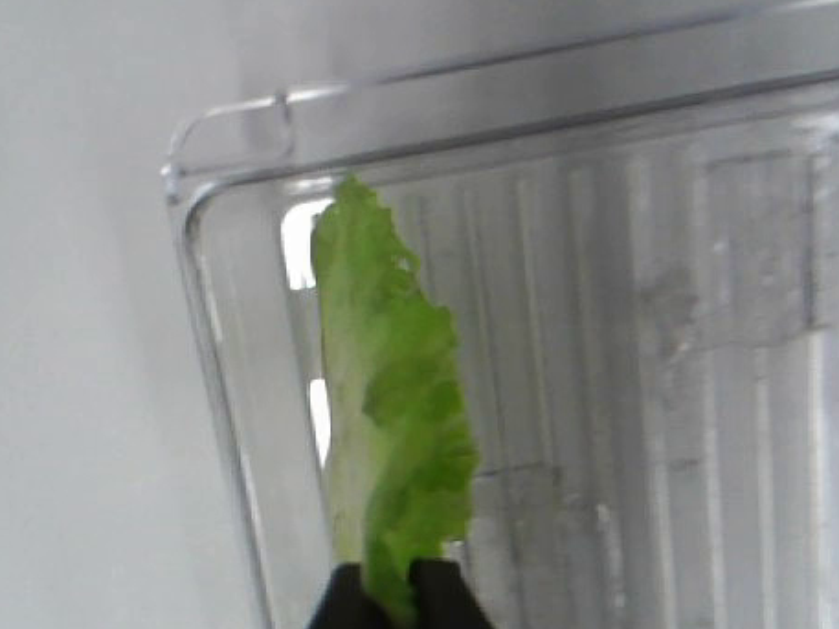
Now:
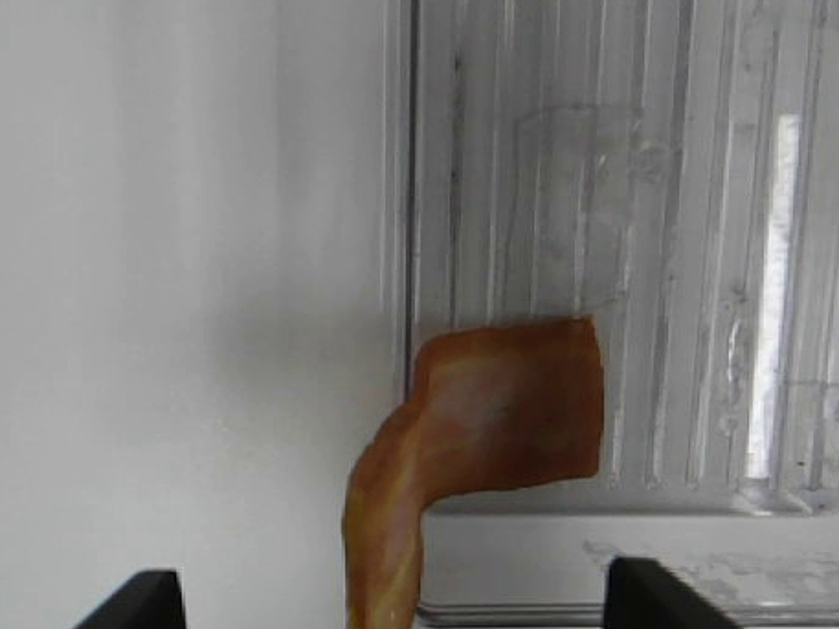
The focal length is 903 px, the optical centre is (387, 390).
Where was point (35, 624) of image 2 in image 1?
out of view
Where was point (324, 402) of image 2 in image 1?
out of view
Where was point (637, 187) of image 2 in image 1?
[571, 541]
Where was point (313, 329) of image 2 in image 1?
out of view
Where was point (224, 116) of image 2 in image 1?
[134, 534]
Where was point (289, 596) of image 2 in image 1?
out of view
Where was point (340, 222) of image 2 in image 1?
[267, 613]
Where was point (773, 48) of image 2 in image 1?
[697, 386]
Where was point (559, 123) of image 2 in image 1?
[474, 491]
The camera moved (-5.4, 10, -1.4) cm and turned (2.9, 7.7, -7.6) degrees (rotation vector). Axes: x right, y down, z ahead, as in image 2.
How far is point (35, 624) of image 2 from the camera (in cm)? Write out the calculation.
Match in image 1: out of view, so can't triangulate
Depth ≈ 23.9 cm
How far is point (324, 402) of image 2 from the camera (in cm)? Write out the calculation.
Match in image 1: out of view, so can't triangulate
Depth ≈ 23.3 cm
